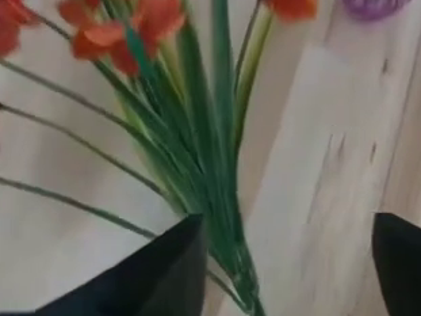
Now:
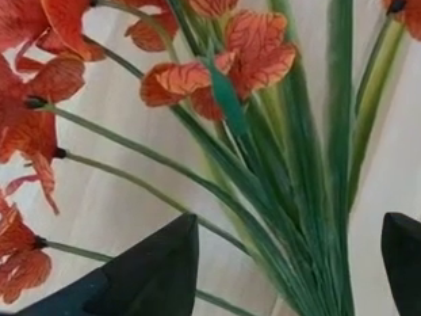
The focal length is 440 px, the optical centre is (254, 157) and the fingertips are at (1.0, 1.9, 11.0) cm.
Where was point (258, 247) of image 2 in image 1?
[167, 185]
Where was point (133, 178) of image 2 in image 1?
[58, 126]
